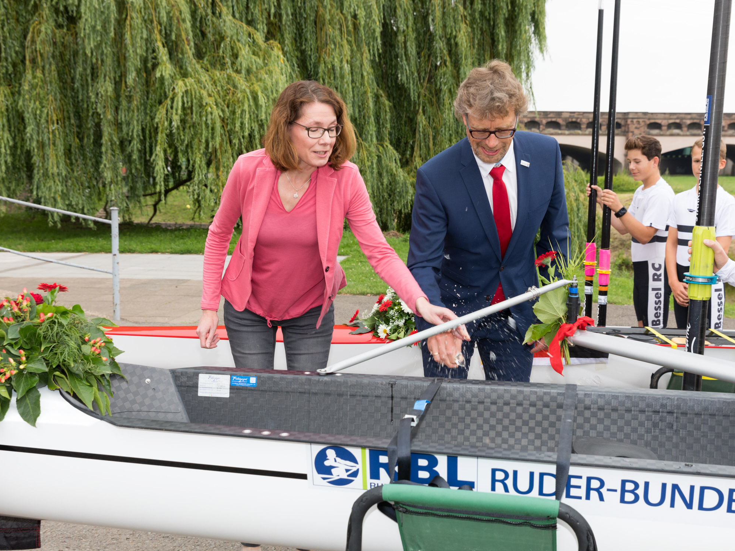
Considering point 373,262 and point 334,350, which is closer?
point 373,262

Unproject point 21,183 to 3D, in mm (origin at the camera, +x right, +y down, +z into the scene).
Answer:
(-4932, -1317, 10103)

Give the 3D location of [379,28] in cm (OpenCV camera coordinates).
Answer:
(18, -364, 1029)

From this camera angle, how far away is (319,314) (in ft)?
9.35

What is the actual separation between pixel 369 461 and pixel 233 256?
1051mm

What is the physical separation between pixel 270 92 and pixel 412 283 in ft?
24.2

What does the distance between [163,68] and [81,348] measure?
728 cm

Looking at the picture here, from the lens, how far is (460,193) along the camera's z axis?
2.68 m

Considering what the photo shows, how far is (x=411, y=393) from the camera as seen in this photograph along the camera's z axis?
2661 mm

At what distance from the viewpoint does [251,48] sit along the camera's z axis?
9.72m

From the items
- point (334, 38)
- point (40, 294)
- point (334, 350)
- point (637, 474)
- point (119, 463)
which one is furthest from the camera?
point (334, 38)

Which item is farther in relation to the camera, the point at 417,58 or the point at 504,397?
the point at 417,58

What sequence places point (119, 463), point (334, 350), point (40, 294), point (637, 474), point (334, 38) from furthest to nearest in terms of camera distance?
point (334, 38), point (334, 350), point (40, 294), point (119, 463), point (637, 474)

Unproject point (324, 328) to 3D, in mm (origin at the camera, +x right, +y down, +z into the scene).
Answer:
(-179, 221, 2888)

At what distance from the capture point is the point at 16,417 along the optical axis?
2.36m

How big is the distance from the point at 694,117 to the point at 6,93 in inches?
1342

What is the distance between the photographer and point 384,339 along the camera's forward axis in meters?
4.04

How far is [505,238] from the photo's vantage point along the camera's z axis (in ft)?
8.95

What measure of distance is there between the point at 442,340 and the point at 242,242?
0.85m

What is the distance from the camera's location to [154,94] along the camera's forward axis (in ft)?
30.5

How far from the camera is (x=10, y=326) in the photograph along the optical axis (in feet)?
8.22

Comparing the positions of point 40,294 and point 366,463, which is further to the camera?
point 40,294

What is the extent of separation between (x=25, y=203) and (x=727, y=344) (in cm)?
671
